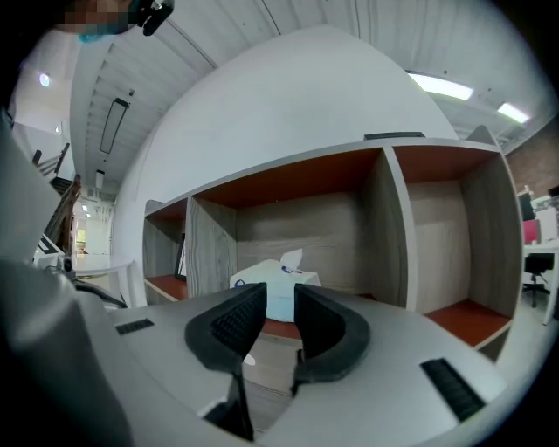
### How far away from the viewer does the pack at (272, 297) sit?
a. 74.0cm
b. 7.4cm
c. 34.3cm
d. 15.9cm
d

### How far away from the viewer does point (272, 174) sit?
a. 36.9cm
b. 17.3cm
b

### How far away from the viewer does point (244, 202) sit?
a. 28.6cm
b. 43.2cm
a

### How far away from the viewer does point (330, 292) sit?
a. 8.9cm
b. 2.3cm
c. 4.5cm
a

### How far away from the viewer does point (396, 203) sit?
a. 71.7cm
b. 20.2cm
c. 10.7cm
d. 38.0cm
c

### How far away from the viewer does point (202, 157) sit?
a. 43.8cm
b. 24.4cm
a

